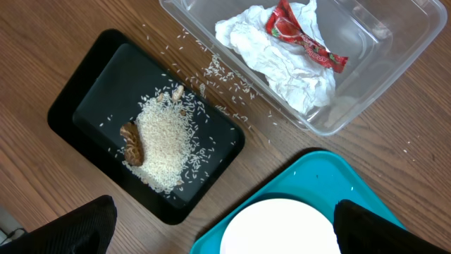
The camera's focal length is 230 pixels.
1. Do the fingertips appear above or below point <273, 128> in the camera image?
Below.
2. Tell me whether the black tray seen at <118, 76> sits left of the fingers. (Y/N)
Y.
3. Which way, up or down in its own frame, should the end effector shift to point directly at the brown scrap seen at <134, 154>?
down
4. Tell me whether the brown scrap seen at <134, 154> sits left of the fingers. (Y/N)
Y.
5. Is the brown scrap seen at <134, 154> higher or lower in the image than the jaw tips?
Higher.
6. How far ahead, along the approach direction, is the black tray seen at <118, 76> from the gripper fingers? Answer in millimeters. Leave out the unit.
300
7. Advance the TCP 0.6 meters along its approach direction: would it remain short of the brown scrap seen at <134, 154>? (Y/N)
N.
